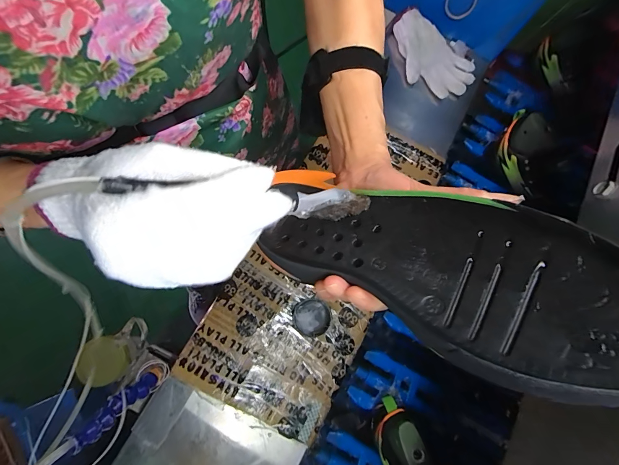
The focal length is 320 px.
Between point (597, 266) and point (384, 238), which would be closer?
point (597, 266)

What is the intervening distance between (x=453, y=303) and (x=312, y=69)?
24.9 cm

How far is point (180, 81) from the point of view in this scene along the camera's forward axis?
22.0 cm

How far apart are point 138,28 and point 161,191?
83 millimetres

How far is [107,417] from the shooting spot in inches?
15.05

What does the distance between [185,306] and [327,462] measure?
83.6 cm

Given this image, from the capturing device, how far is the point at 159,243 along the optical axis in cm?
17.7

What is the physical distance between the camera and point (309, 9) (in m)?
0.32

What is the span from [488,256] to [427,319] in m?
0.06

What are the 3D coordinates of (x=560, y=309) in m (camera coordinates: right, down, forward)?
(0.123, 0.038, 0.158)

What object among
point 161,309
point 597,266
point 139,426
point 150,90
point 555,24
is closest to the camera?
point 597,266

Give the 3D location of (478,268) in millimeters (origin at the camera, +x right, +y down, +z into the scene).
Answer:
(101, 22, 192)

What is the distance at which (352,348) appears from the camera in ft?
1.72

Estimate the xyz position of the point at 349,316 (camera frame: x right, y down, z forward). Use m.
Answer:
(0.067, 0.141, 0.539)

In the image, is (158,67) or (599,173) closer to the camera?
(158,67)

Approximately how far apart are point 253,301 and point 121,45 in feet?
1.37

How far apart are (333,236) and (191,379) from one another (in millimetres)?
383

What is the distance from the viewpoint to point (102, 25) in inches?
5.94

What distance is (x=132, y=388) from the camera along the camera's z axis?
1.408 ft

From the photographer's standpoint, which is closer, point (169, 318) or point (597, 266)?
point (597, 266)

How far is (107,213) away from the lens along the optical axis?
0.16 meters

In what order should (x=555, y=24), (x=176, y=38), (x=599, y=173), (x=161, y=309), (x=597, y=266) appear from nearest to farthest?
(x=597, y=266) → (x=176, y=38) → (x=599, y=173) → (x=555, y=24) → (x=161, y=309)

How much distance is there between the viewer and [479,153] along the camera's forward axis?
69.7cm
